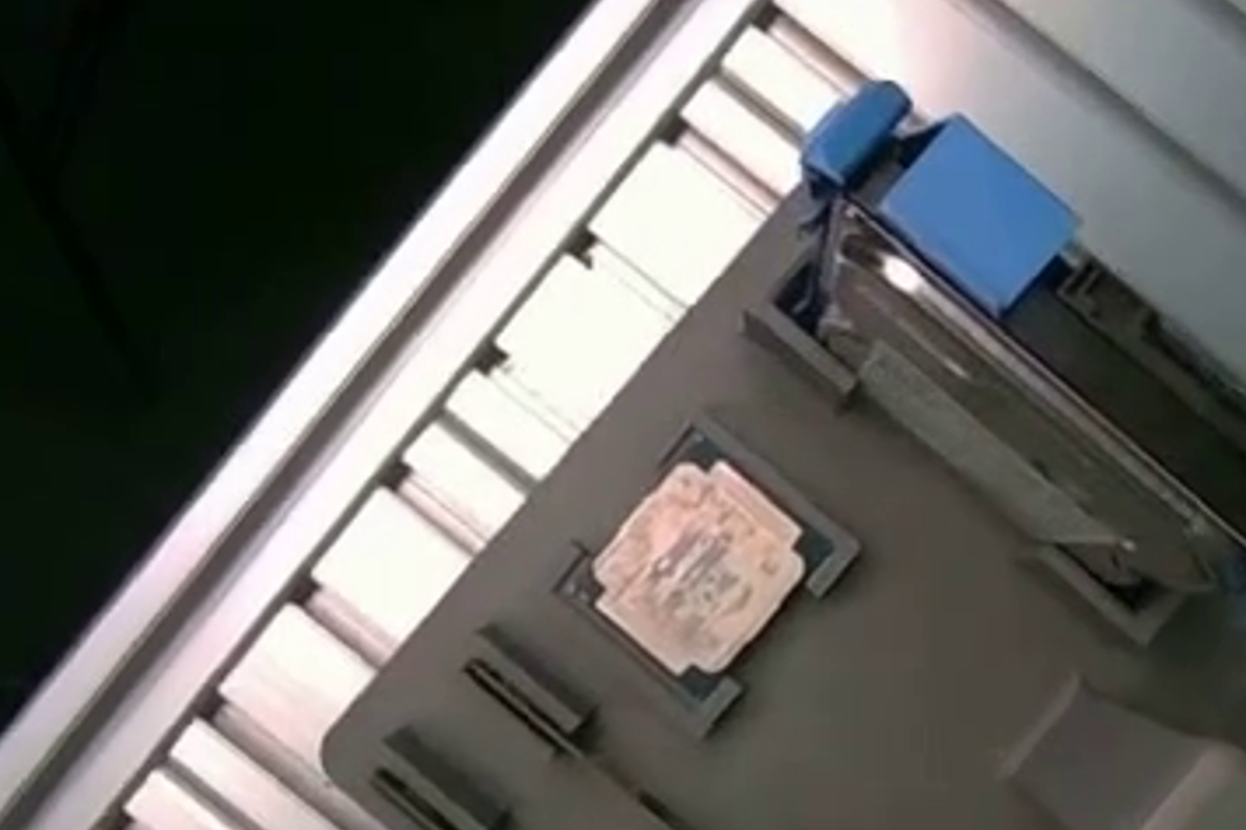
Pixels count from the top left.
Q: With the gripper opened to 2.4 centimetres, will the square silver CPU chip seen at (705, 562) fit between the fingers? (Y/N)
A: N
Q: Estimate the true distance between the square silver CPU chip seen at (705, 562) and the tray seen at (918, 709).
A: About 6.9 centimetres
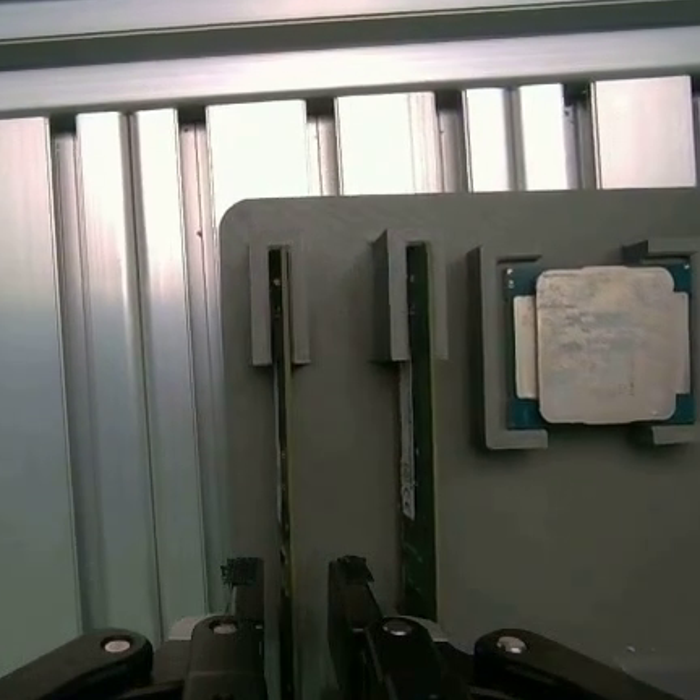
Q: Estimate the true distance between the square silver CPU chip seen at (603, 345) and the ram seen at (282, 452).
A: About 9.3 centimetres
